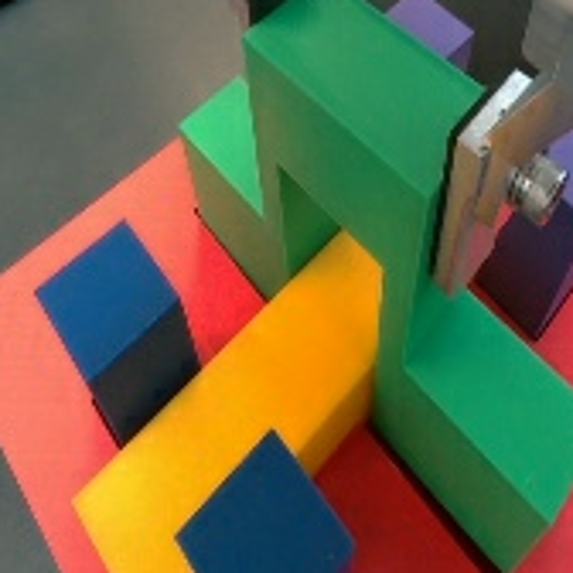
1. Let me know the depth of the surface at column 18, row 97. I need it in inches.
Estimated at 13.9 inches.
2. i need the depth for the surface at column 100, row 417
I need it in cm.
Depth: 19.9 centimeters.
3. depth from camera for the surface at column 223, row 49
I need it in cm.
Close to 36.7 centimeters.
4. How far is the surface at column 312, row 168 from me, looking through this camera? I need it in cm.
Roughly 14.6 centimeters from the viewpoint.
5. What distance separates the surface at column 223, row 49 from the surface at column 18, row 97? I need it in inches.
That's roughly 5.2 inches.
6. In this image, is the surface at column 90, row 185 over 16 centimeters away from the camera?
yes
